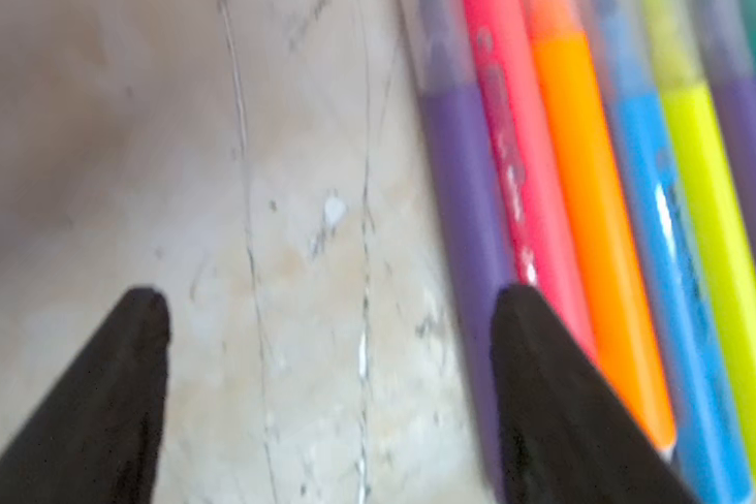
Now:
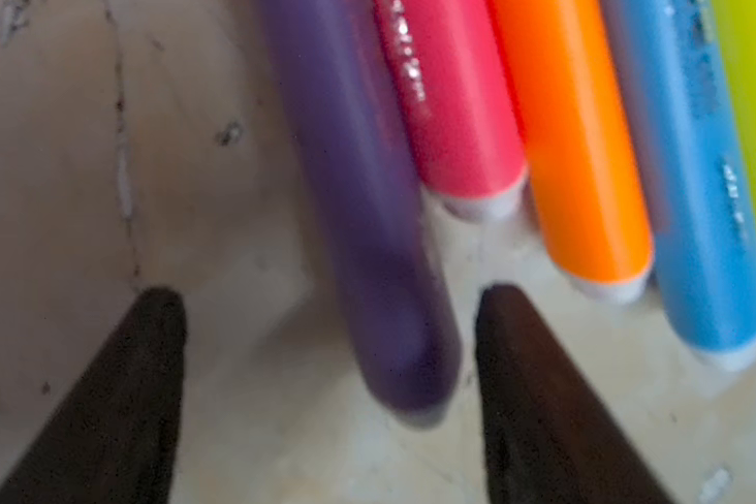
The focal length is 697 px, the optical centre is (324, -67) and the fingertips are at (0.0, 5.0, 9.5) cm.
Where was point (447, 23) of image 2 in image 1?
[556, 272]
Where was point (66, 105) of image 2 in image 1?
[337, 299]
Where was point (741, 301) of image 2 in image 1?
[731, 475]
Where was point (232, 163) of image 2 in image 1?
[424, 348]
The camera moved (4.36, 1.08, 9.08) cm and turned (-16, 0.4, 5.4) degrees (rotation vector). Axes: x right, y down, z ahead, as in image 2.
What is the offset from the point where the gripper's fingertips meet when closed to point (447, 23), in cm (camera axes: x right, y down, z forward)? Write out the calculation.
Match in image 1: (556, 272)
Lens distortion: small
Corrected for the turn = (556, 272) rotated by (16, -0.4, -5.4) degrees = (551, 35)
Parallax in x = 551 - 447 = 104 px
Pixels from centre = 551 - 324 = 227 px
Depth = (focal length * move right - pixels from centre * move ahead) / parallax = (697 * 4.36 - 227 * 9.08) / 104 = (3038.92 - 2061.16) / 104 = 977.76 / 104 = 9.4 cm
Right of the camera = (x - centre x) * depth / focal length = (447 - 324) * 9.4 / 697 = 1.7 cm
Down from the camera = (y - centre y) * depth / focal length = (23 - (-67)) * 9.4 / 697 = 1.2 cm
Offset = (right, down, depth) - fingertips = (1.7, 1.2, 9.4) - (0.0, 5.0, 9.5) = (1.7, -3.8, -0.1) cm
Between the fingers? no
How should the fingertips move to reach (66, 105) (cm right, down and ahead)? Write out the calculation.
Match in image 1: (337, 299)
Lens distortion: small
Corrected for the turn = (337, 299) rotated by (16, -0.4, -5.4) degrees = (354, 75)
Parallax in x = 354 - 66 = 288 px
Pixels from centre = 354 - 324 = 30 px
Depth = (focal length * move right - pixels from centre * move ahead) / parallax = (697 * 4.36 - 30 * 9.08) / 288 = (3038.92 - 272.4) / 288 = 2766.52 / 288 = 9.6 cm
Right of the camera ~ -3.6 cm
Down from the camera ~ 2.2 cm
Offset = (right, down, depth) - fingertips = (-3.6, 2.2, 9.6) - (0.0, 5.0, 9.5) = (-3.6, -2.8, 0.1) cm
Between the fingers? no
